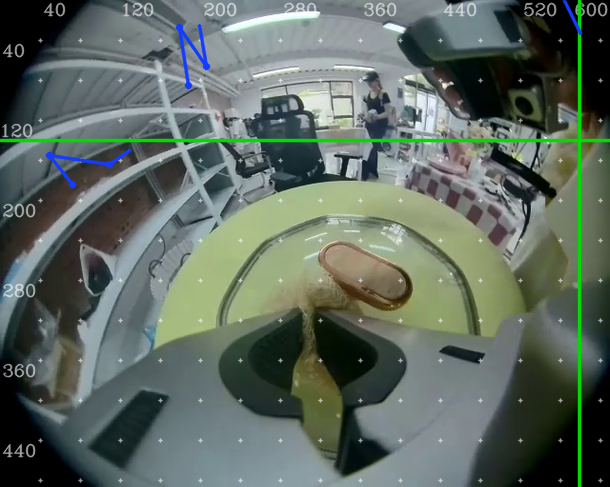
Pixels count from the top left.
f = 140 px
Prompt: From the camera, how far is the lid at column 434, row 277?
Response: roughly 15.2cm

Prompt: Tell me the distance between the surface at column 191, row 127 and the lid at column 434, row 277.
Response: roughly 302.1cm

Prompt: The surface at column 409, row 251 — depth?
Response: roughly 18.6cm

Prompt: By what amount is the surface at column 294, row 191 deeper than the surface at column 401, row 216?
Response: roughly 13.1cm

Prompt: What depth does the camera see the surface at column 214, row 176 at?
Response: roughly 217.0cm

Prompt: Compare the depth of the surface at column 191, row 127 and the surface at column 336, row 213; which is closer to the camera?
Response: the surface at column 336, row 213

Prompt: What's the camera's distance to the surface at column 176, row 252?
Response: roughly 84.9cm

